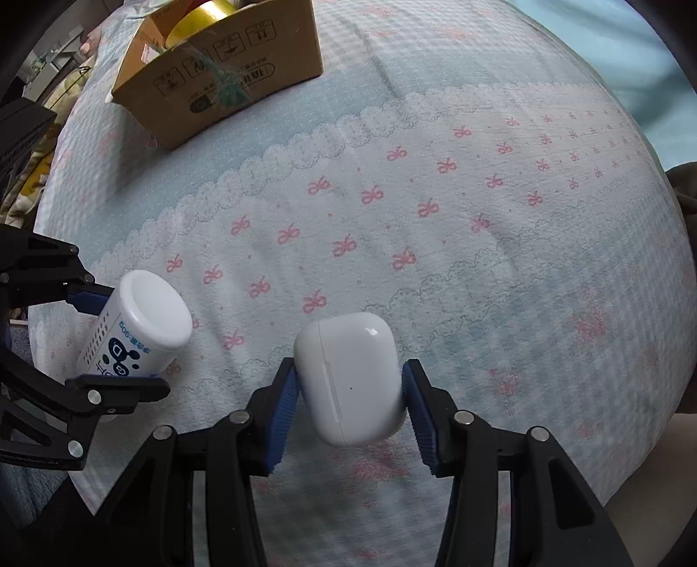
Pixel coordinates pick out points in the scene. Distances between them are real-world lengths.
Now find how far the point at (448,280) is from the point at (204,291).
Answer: 16.3 centimeters.
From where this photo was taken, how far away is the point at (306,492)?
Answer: 14.6 centimeters.
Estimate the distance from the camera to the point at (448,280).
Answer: 15.8 centimeters.
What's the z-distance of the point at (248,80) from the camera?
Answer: 15.9 centimeters.
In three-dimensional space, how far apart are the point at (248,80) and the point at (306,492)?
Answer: 32.3 centimeters.
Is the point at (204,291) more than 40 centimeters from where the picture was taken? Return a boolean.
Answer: False
